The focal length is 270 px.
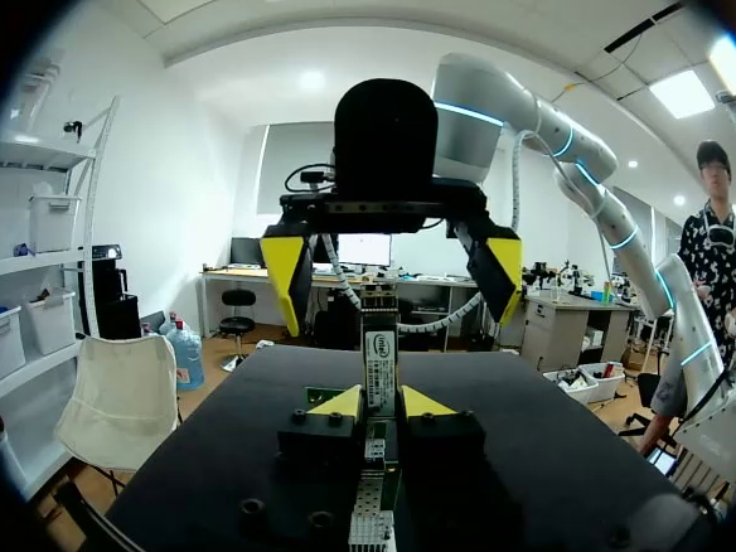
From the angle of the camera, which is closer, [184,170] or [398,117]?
[398,117]

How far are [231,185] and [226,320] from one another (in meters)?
1.811

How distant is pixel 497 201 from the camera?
9.420 feet

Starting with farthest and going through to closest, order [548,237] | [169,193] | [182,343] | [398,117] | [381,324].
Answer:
[548,237], [169,193], [182,343], [398,117], [381,324]

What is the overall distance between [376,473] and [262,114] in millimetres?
3460

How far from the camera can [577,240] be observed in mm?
2542

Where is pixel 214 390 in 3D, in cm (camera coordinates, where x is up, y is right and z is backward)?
(-20.0, -27.8, -38.6)

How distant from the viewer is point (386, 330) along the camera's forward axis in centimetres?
10.7

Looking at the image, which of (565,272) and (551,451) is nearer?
(551,451)

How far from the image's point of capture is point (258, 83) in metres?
1.925

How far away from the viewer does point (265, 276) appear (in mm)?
2457

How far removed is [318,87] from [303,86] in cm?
15.3

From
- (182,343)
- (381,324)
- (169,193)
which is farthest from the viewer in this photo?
(169,193)

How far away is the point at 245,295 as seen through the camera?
211.4cm

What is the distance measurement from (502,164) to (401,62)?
1.865 metres

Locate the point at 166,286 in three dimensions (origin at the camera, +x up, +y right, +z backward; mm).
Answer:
(-73, -1860, -1934)

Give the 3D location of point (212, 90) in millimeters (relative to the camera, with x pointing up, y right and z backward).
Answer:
(1885, -1584, -1829)

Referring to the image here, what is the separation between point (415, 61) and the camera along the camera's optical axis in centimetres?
165.1

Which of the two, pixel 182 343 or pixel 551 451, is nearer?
pixel 551 451

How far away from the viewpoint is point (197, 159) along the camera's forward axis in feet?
6.999

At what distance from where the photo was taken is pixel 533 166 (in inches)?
107.27

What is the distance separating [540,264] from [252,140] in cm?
357.9

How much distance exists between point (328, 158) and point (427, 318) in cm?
219.5
